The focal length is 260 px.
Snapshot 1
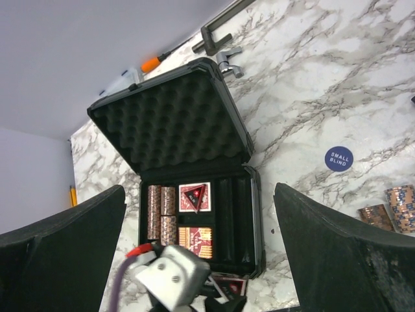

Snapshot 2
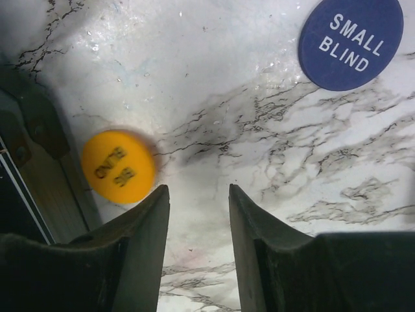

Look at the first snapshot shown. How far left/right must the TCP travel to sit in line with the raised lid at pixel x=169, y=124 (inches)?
left: 3.0
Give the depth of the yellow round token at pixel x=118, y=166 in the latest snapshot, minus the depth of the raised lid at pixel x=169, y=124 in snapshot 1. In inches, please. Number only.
-14.8
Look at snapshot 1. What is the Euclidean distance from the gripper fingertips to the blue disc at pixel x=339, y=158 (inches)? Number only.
16.0
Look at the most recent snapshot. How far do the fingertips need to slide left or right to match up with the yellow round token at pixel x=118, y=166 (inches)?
left: 2.0
